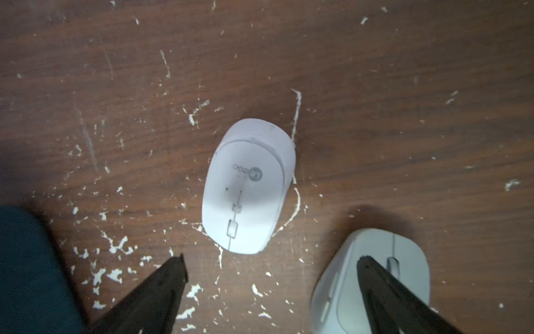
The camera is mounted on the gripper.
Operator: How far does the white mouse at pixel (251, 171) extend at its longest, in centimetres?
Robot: 9.3
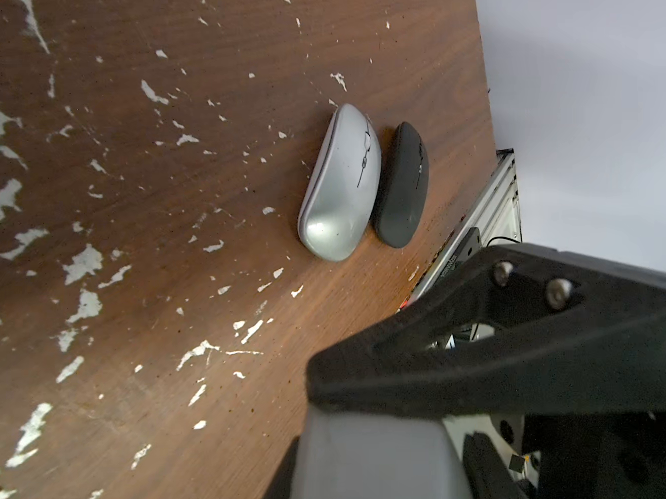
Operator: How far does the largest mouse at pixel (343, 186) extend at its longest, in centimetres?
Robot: 10.3
